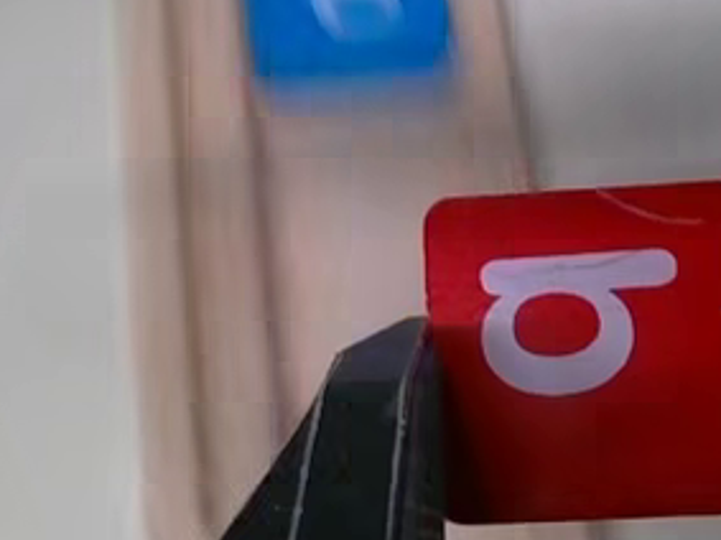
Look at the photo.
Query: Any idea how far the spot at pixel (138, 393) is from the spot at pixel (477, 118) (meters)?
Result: 0.072m
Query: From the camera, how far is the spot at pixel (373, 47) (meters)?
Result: 0.172m
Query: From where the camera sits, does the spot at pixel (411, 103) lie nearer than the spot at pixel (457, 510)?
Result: no
